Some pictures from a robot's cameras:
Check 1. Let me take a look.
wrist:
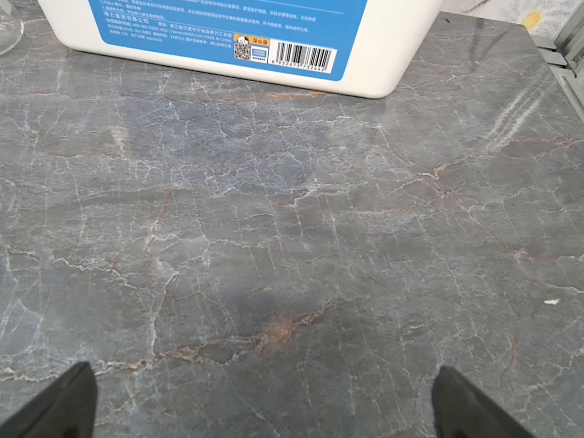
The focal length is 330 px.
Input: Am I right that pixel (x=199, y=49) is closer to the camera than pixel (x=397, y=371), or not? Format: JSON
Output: {"estimate": false}
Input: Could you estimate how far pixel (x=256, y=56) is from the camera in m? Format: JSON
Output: {"estimate_m": 0.229}
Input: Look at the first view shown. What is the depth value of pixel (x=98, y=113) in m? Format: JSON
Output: {"estimate_m": 0.226}
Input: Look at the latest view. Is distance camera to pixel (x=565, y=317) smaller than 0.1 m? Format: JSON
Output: {"estimate": false}
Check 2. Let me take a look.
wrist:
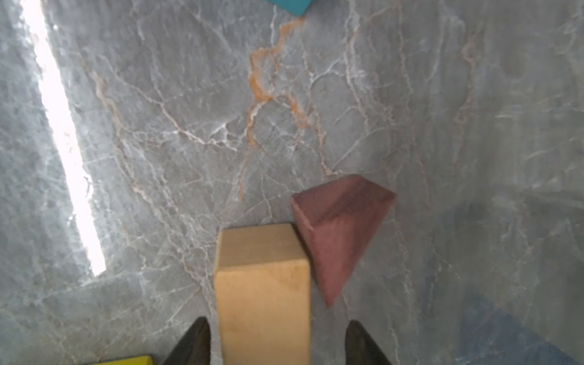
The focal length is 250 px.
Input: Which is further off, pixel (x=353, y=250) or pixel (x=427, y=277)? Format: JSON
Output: {"estimate": "pixel (x=427, y=277)"}
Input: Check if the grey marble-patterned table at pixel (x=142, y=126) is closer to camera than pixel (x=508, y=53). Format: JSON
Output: {"estimate": true}
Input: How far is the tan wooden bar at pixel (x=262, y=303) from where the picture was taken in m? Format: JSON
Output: {"estimate_m": 0.078}
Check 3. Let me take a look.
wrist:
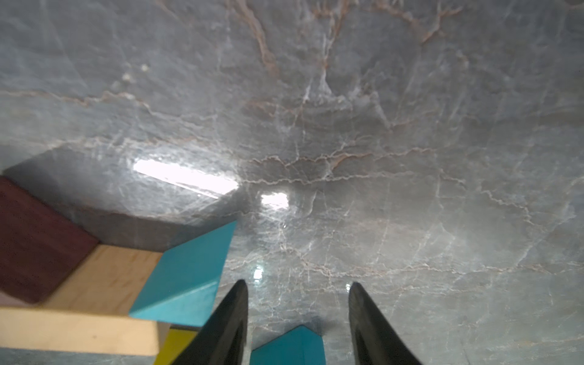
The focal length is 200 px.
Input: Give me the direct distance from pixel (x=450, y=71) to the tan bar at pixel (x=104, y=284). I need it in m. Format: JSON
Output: {"estimate_m": 0.157}
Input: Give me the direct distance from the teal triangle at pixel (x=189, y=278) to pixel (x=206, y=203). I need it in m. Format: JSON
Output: {"estimate_m": 0.029}
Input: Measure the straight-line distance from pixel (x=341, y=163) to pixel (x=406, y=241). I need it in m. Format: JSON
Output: {"estimate_m": 0.061}
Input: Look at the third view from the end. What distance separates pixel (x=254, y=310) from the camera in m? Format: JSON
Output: {"estimate_m": 0.177}
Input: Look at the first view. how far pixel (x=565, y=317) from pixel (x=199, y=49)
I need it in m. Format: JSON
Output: {"estimate_m": 0.273}
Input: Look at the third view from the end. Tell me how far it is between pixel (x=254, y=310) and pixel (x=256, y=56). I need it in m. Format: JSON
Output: {"estimate_m": 0.161}
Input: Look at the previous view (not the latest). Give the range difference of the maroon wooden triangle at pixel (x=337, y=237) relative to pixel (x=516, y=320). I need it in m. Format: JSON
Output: {"estimate_m": -0.076}
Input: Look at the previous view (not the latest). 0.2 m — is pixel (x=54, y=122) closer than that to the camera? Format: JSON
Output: {"estimate": true}
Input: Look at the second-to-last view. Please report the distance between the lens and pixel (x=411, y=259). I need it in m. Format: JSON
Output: {"estimate_m": 0.127}
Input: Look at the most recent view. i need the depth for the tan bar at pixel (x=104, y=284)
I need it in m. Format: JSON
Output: {"estimate_m": 0.085}
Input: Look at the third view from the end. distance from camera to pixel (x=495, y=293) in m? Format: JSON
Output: {"estimate_m": 0.208}
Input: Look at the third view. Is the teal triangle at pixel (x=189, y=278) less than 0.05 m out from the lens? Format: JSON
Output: {"estimate": false}
